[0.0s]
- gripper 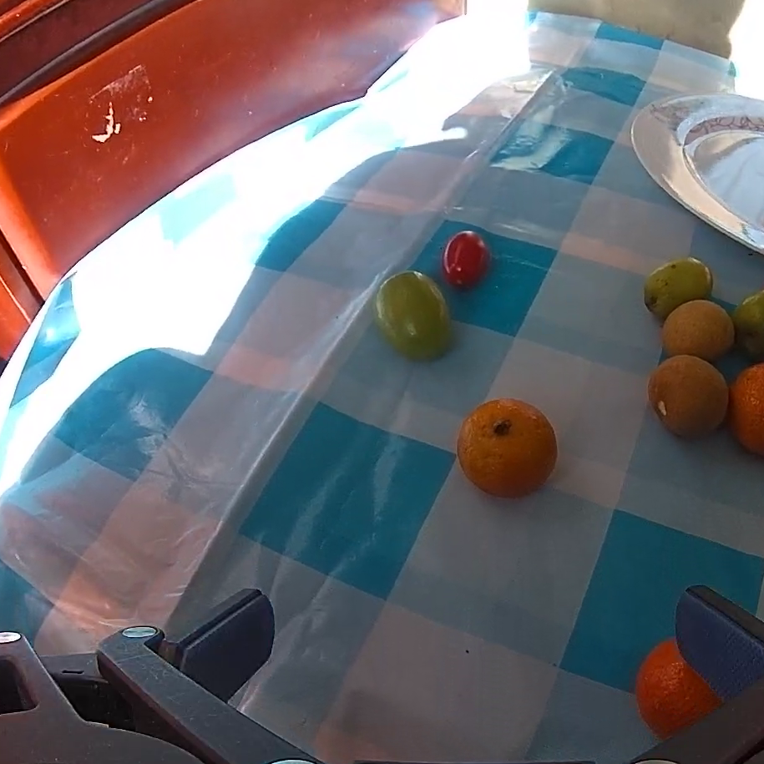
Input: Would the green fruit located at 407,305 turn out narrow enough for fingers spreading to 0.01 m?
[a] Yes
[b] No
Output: b
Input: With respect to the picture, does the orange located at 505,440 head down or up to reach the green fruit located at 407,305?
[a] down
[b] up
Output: b
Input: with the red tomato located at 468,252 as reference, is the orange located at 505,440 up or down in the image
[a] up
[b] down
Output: b
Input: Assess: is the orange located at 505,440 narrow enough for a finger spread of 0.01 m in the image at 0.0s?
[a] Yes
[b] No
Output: b
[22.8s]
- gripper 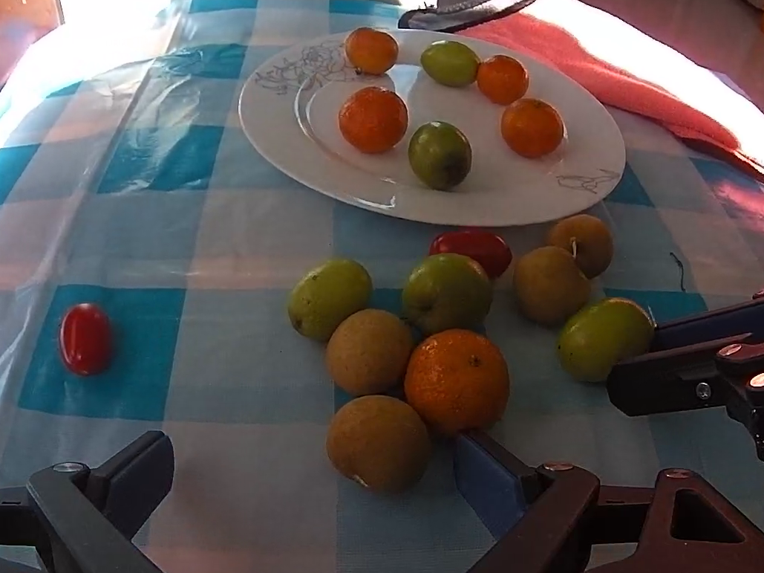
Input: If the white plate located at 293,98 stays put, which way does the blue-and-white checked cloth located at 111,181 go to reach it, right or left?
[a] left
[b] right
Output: b
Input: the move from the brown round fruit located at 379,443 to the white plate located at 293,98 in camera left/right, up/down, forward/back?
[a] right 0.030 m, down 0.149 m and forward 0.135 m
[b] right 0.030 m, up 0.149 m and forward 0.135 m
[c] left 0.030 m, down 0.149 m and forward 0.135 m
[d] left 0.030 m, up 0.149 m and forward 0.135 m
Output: d
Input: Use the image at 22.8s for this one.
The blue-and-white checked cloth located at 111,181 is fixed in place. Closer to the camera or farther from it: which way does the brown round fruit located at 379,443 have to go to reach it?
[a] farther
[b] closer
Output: a
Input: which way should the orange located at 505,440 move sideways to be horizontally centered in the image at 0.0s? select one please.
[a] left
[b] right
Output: a
